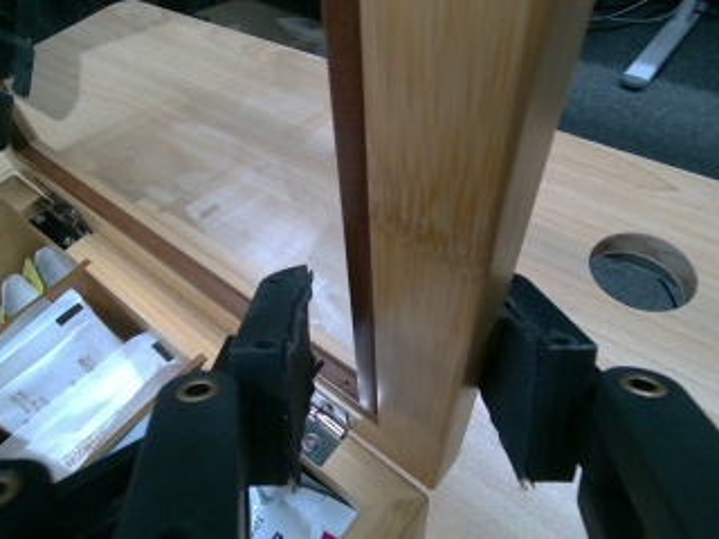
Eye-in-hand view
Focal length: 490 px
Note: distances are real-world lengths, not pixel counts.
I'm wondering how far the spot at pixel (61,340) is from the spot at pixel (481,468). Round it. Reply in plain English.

Straight line: 17 centimeters.

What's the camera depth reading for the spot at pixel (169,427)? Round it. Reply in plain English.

That's 6 centimeters.

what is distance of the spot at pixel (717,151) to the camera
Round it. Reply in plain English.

Roughly 123 centimeters from the viewpoint.

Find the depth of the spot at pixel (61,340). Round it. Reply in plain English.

Estimated at 18 centimeters.

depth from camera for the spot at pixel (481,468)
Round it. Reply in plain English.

About 20 centimeters from the camera.

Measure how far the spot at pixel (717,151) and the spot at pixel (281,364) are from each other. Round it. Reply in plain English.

Best guess: 151 centimeters.

